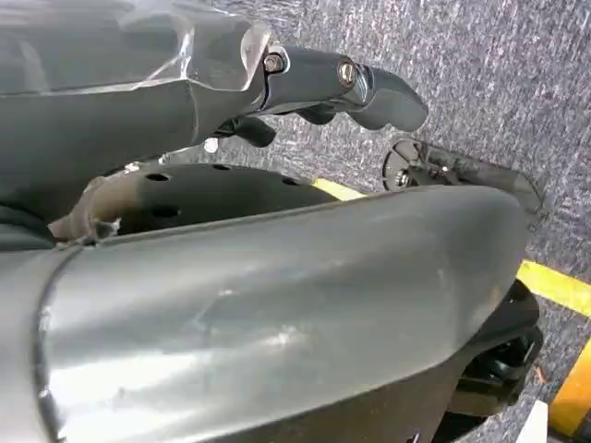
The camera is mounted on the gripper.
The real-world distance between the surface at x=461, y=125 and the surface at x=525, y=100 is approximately 0.09 m.
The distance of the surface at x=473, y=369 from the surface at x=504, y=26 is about 0.47 m.
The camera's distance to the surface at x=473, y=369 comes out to 0.21 m.
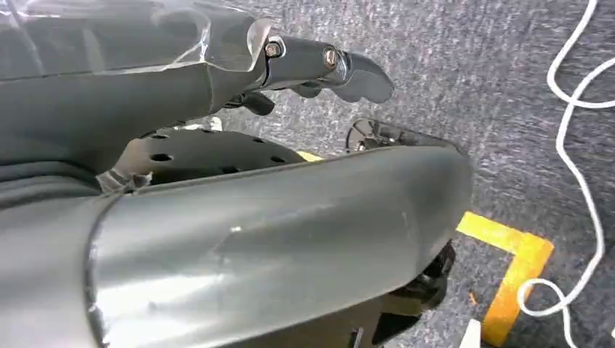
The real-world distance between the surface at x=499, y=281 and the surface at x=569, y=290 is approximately 0.10 m.
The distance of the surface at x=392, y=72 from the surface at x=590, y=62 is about 0.29 m.
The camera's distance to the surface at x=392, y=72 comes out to 0.58 m.
